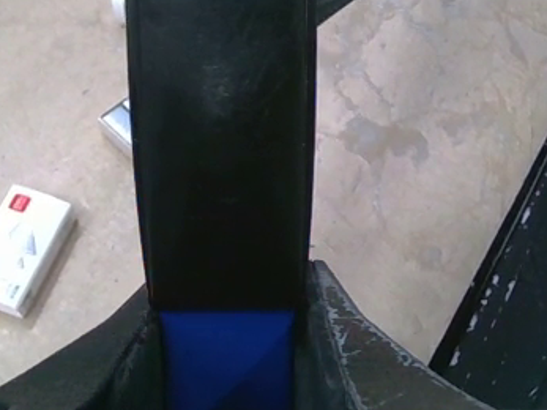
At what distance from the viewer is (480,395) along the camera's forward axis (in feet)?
1.003

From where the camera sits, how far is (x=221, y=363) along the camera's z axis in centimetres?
11.2

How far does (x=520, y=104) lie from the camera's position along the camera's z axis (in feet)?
1.271

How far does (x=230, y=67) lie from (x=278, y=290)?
0.125 ft

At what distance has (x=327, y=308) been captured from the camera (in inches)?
4.39

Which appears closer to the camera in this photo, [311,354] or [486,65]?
[311,354]

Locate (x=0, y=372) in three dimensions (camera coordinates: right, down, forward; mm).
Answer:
(-117, 72, 297)

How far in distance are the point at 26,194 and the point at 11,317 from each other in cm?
5.6

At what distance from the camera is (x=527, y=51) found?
407 mm

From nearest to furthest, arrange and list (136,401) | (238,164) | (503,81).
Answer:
(136,401)
(238,164)
(503,81)

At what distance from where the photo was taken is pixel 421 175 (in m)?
0.360

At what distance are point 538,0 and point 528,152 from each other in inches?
4.72

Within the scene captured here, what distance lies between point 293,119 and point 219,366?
0.043 m

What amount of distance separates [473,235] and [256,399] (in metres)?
0.256

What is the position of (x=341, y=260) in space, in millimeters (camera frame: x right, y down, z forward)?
(33, 27, 333)

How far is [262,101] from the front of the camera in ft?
0.320

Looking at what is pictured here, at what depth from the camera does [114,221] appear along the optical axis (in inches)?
13.11

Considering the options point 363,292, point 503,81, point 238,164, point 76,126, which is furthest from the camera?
point 503,81

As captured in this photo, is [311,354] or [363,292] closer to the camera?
[311,354]

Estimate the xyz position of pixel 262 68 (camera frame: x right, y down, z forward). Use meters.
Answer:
(-0.002, -0.019, 0.095)

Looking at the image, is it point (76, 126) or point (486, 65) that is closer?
point (76, 126)

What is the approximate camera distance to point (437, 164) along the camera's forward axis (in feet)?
1.196

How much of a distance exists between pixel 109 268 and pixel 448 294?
163 mm
